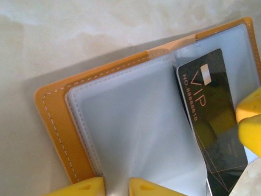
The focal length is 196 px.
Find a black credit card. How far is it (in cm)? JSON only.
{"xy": [209, 118], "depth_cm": 11.4}
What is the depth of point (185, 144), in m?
0.108
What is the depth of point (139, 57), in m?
0.103
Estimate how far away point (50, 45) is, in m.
0.085
